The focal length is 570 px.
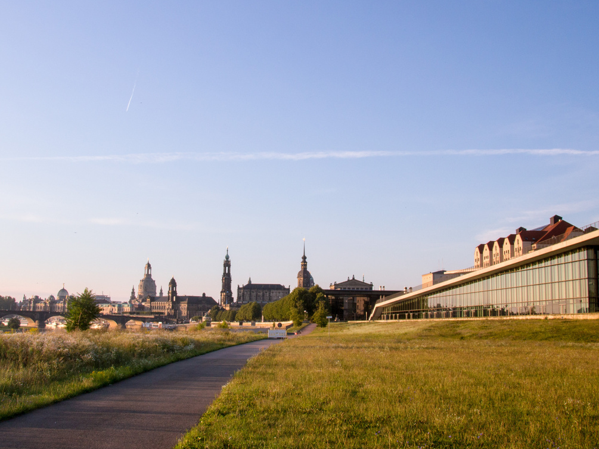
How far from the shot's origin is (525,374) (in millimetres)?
17605

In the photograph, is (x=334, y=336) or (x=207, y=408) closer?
(x=207, y=408)

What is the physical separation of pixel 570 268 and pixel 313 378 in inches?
1753

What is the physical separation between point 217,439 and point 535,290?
188 feet

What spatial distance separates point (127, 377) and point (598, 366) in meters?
15.9

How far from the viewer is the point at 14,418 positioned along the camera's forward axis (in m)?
11.5

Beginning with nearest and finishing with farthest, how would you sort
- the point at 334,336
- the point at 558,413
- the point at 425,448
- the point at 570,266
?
the point at 425,448 < the point at 558,413 < the point at 570,266 < the point at 334,336

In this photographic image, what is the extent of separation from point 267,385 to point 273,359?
11.0 metres

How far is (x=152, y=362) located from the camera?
24.3m

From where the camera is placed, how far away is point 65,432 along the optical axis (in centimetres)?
1032

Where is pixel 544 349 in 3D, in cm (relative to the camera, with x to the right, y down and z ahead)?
(1283, 653, 3080)

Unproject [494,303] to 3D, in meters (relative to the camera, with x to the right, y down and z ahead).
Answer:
(23.18, 9.34, 69.30)

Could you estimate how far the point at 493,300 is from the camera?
6991 cm

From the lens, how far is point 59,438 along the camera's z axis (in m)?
9.83

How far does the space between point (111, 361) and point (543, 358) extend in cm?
1743

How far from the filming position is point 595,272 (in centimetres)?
5181

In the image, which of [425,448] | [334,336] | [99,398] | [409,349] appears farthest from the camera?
[334,336]

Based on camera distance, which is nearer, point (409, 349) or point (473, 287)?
point (409, 349)

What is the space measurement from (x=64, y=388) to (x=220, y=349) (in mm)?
26562

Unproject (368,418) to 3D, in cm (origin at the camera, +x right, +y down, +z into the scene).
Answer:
(130, 368, 1107)

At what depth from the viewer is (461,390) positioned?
14.4 metres

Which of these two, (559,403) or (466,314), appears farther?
(466,314)

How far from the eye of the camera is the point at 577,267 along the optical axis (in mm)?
53515
